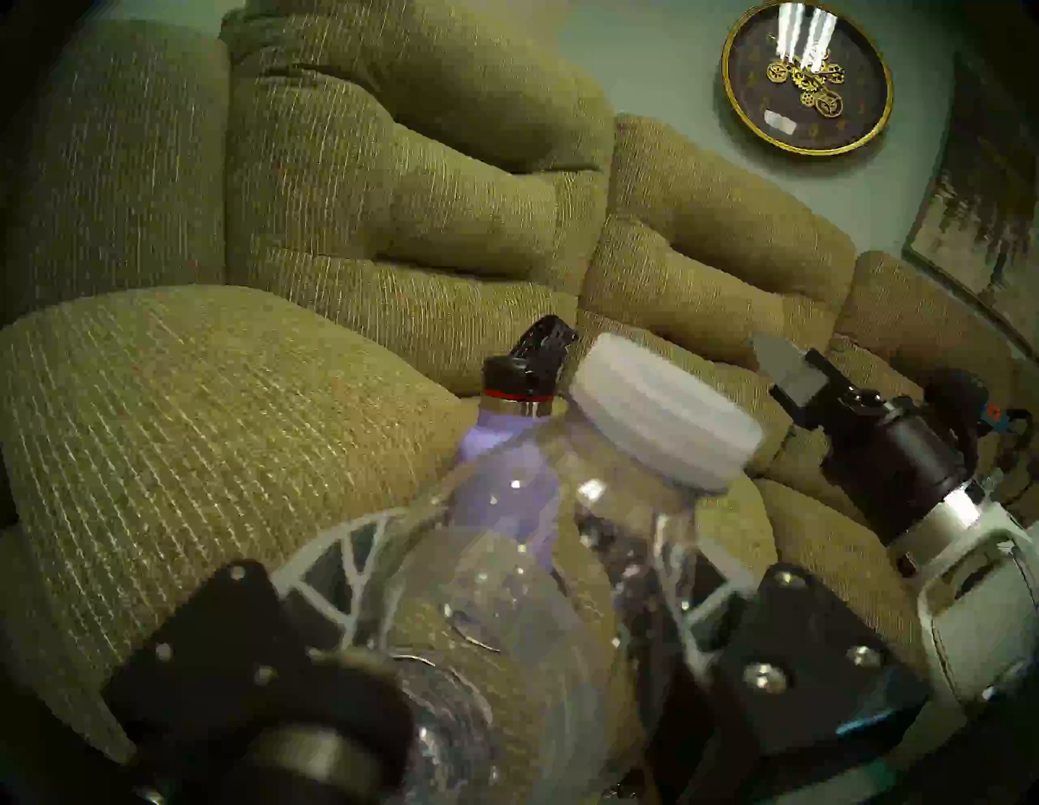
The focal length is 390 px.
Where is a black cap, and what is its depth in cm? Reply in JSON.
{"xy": [524, 375], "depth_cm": 23.3}
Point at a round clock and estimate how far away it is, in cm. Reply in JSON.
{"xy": [806, 79], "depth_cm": 100.6}
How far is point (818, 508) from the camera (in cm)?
80.6
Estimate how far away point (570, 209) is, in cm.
73.5
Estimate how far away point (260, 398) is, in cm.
22.4
